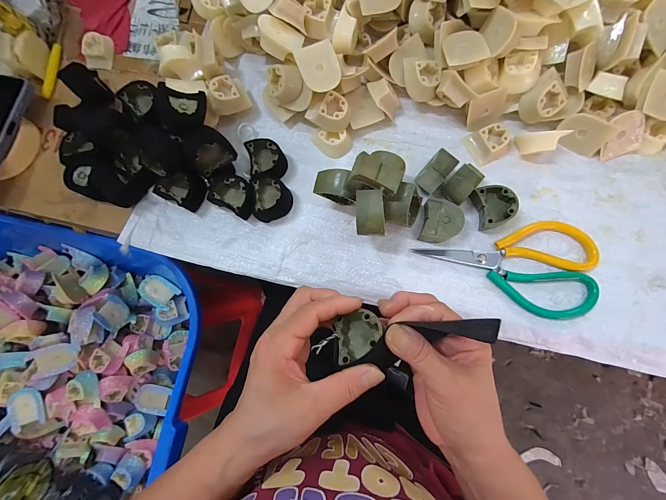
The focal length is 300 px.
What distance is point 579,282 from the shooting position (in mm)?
323

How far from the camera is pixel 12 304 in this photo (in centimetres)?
42.4

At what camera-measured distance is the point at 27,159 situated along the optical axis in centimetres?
38.7

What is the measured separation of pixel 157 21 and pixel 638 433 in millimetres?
1529

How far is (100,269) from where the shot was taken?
47.2 cm

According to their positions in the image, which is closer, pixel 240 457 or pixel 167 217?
pixel 240 457

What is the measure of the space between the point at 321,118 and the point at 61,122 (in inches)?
12.22

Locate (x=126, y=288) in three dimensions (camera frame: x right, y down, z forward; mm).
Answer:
(-342, 64, 489)

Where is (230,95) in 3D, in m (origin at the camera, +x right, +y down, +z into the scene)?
(-0.121, -0.181, 0.348)

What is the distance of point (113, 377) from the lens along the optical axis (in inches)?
17.75

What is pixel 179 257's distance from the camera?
1.173ft

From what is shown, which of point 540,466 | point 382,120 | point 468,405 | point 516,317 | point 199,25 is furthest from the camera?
point 540,466

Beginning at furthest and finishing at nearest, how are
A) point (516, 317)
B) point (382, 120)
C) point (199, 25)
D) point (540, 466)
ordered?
1. point (540, 466)
2. point (199, 25)
3. point (382, 120)
4. point (516, 317)

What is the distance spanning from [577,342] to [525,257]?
0.104 metres

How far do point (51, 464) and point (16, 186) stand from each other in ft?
1.274

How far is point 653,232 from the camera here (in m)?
0.328

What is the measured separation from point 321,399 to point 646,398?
1242 millimetres

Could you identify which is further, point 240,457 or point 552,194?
point 552,194

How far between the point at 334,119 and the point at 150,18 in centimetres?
31.8

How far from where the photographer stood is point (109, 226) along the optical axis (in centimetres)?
38.4

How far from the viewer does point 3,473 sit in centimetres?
41.1

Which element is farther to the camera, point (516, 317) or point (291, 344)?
point (516, 317)

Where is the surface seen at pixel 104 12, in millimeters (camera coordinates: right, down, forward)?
(-316, -329, 409)
